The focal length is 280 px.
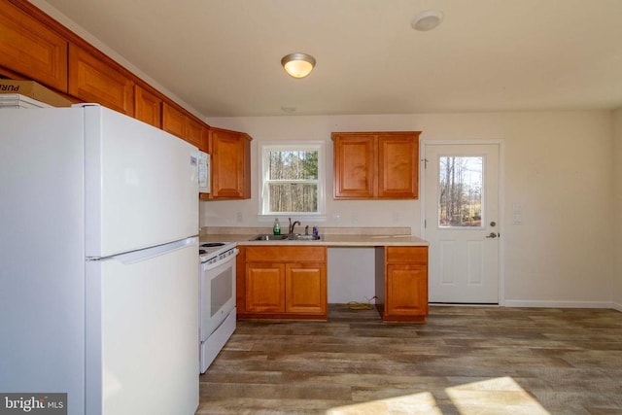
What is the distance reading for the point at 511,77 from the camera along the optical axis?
8.32 feet

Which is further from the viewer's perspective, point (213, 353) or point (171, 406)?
point (213, 353)

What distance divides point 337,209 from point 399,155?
101 cm

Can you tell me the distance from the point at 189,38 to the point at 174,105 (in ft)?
2.45

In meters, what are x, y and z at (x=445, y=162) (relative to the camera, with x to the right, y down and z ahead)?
(1.73, -0.58, 3.58)

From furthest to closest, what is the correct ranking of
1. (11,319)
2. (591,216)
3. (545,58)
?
(591,216) → (545,58) → (11,319)

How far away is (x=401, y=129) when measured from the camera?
358cm

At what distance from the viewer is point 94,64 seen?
5.56 feet

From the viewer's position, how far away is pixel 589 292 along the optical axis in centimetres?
343

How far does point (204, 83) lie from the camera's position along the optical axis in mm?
2658

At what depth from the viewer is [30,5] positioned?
51.8 inches

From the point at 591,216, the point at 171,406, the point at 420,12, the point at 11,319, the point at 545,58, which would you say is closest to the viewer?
the point at 11,319

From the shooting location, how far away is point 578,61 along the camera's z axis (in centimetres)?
227

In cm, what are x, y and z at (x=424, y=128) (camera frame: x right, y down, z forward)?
(145, -101, 357)

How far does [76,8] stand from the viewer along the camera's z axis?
1.65m

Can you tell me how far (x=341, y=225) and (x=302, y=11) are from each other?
247 cm

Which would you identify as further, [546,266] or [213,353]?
[546,266]

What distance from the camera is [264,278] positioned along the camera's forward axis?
3023mm

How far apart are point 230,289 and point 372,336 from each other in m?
1.46

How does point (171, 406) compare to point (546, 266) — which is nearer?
point (171, 406)

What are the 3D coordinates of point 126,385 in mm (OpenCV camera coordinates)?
(-696, 673, 1051)

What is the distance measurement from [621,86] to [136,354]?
4.47m

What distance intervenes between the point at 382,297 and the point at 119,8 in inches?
130
